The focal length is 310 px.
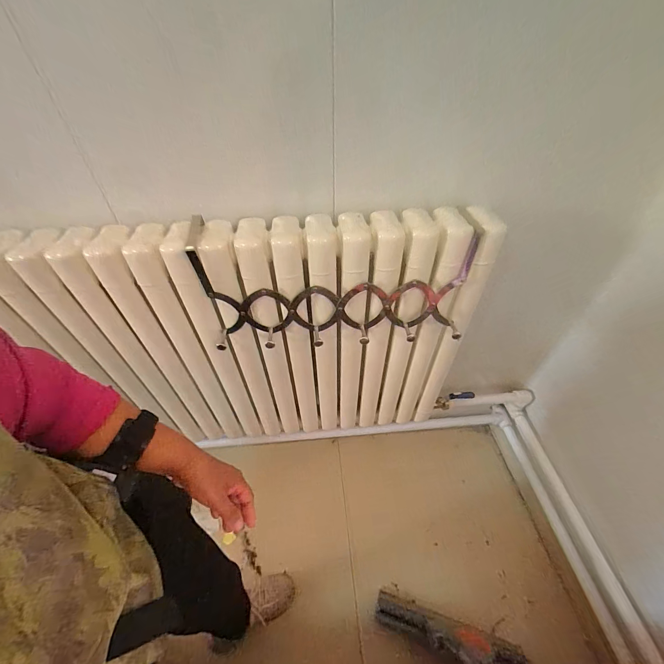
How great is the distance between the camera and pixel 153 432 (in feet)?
1.235

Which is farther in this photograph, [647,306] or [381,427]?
[381,427]

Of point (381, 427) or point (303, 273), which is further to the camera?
point (381, 427)

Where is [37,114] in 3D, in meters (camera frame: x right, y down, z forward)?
(-0.446, -0.329, 0.466)

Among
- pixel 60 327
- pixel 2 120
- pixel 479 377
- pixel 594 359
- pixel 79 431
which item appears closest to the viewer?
pixel 79 431

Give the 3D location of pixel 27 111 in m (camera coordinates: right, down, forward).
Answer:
(-0.456, -0.330, 0.460)

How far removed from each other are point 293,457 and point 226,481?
0.895m

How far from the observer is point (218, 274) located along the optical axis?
0.526 metres

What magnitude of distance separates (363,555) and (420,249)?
3.399 ft

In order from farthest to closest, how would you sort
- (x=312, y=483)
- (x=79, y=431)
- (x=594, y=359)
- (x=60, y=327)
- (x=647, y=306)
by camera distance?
(x=312, y=483)
(x=594, y=359)
(x=647, y=306)
(x=60, y=327)
(x=79, y=431)

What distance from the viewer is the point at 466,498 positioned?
1.096 meters

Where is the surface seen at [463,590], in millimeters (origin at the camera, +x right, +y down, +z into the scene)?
(401, 790, 940)

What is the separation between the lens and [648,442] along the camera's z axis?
787 mm

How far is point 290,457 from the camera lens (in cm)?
123.7

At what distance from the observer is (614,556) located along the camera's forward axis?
0.792 metres

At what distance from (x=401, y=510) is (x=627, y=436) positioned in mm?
725

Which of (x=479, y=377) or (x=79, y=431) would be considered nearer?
(x=79, y=431)

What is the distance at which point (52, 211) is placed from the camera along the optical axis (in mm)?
550

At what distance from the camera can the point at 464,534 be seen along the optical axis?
3.387 ft

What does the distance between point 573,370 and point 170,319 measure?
1.088 m

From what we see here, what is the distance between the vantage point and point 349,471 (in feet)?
4.074

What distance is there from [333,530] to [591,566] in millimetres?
745

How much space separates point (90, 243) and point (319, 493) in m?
1.079
